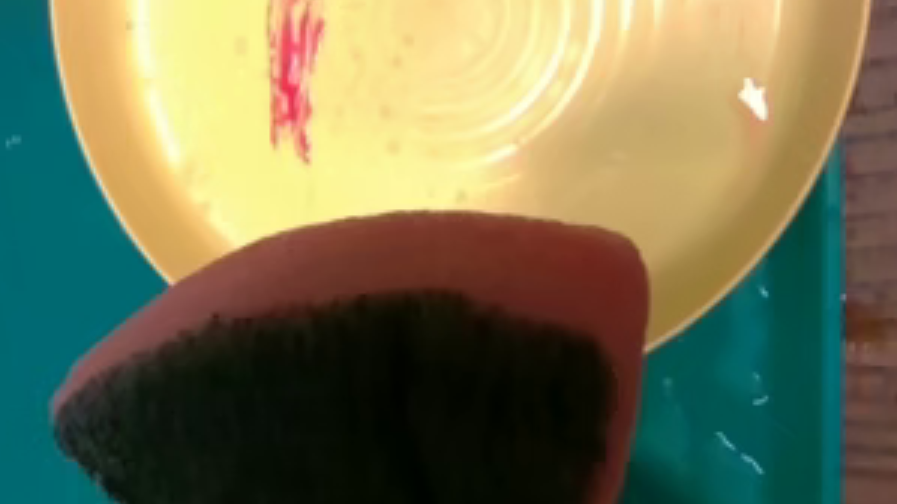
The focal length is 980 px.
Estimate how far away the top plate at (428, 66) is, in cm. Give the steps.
Actual span ≈ 18.3 cm
Edges: (61, 66), (856, 66)
Apparent span = 856 - 61 = 795 px
Distance from the camera = focal length * actual span / apparent span = 980 * 18.3 / 795 = 22.6 cm
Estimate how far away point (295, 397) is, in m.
0.09
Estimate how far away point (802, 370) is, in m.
0.23
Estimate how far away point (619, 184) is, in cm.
23.5
